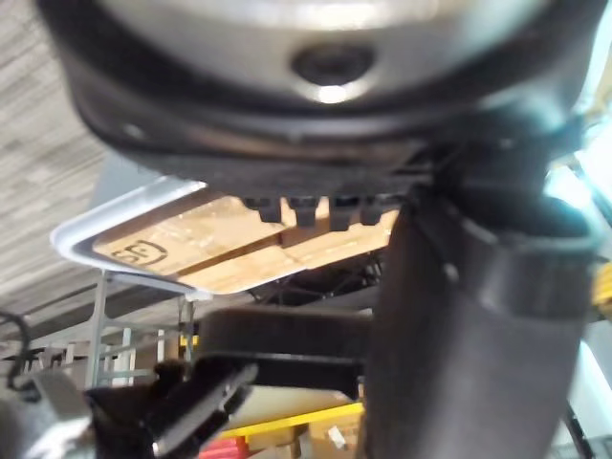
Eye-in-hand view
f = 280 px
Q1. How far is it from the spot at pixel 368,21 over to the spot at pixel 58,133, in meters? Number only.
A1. 1.197

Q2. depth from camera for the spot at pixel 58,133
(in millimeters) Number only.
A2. 865

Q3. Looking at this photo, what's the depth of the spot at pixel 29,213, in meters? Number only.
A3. 1.206

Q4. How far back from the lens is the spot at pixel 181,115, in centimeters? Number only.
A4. 4.5

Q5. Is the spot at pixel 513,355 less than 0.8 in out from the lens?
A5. no

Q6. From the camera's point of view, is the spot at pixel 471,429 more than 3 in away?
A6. no

